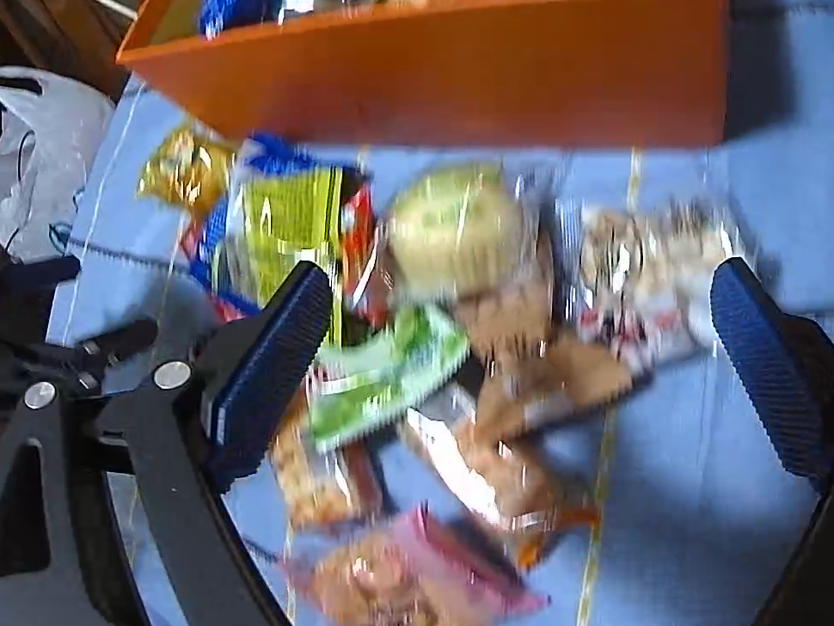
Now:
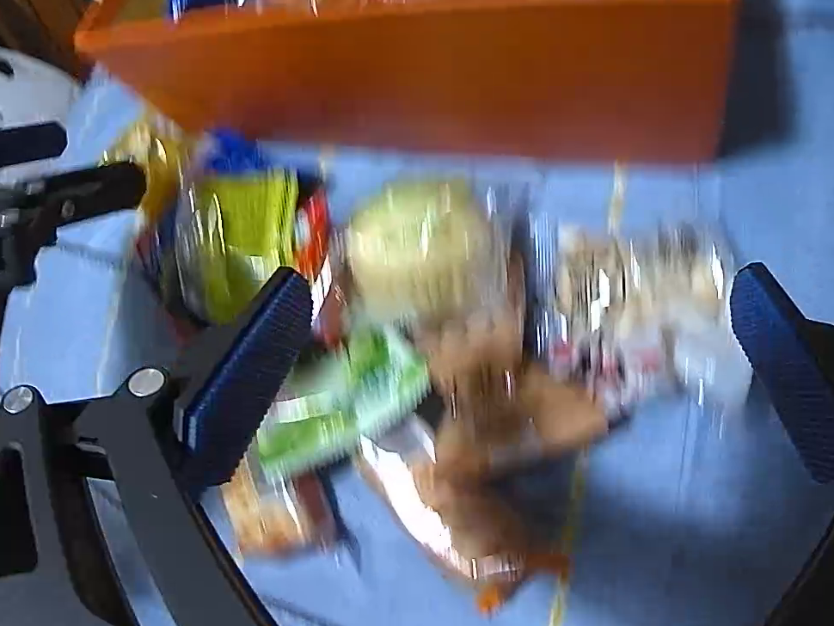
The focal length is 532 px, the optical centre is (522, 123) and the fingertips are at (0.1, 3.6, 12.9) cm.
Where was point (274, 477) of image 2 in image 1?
[326, 452]
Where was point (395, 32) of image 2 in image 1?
[425, 36]
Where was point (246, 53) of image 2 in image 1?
[281, 63]
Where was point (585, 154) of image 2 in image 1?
[604, 139]
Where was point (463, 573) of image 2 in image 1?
[504, 529]
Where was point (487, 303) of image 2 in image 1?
[518, 277]
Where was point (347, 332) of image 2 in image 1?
[392, 309]
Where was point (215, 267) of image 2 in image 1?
[264, 260]
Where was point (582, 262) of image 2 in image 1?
[603, 237]
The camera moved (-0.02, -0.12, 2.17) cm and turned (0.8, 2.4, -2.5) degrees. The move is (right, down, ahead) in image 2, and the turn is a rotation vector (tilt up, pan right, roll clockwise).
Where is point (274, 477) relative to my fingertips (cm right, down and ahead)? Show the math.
Same point in image 1: (326, 452)
Lens distortion: too large to triangulate
Depth ≈ 16.5 cm
Right of the camera ≈ -10.2 cm
Down from the camera ≈ 14.6 cm
Offset = (right, down, depth) − fingertips = (-10.2, 14.6, 16.5) − (0.1, 3.6, 12.9) = (-10.3, 11.0, 3.6) cm
Would closing now pinch that exact spot? no
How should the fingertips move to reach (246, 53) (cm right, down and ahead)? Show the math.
Same point in image 1: (281, 63)
Lens distortion: too large to triangulate
Depth ≈ 19.7 cm
Right of the camera ≈ -11.4 cm
Down from the camera ≈ -2.9 cm
Offset = (right, down, depth) − fingertips = (-11.4, -2.9, 19.7) − (0.1, 3.6, 12.9) = (-11.5, -6.5, 6.8) cm
Would closing now pinch that exact spot? no
